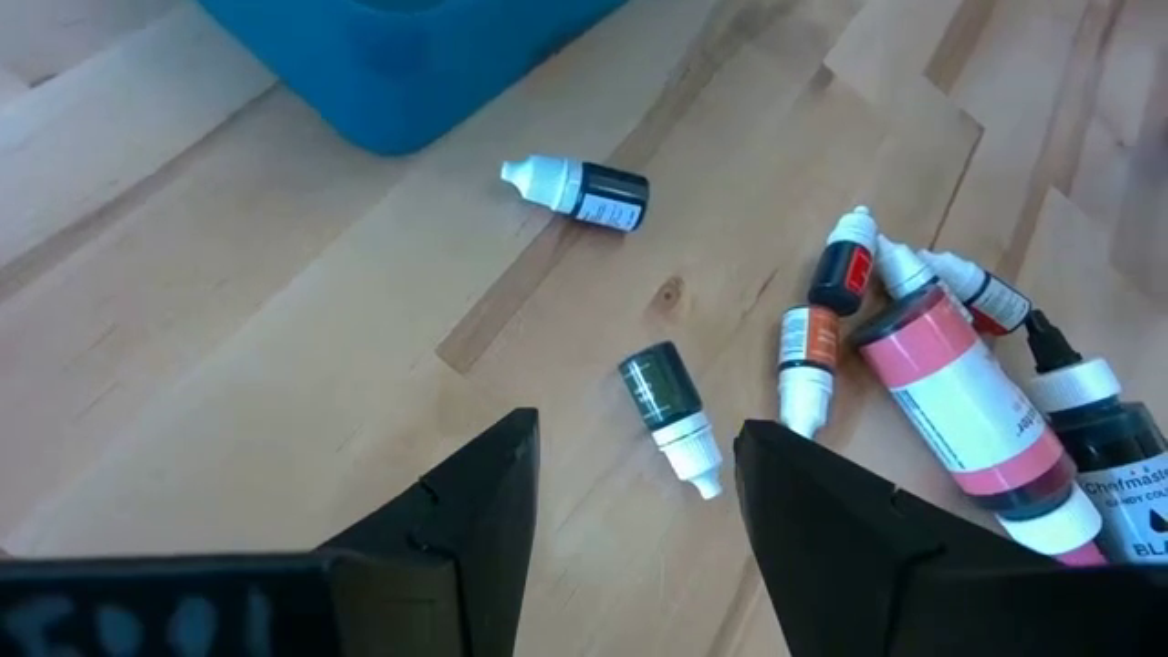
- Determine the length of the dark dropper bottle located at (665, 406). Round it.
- 5 cm
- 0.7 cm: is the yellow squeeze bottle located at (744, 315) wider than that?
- I can't see the yellow squeeze bottle here.
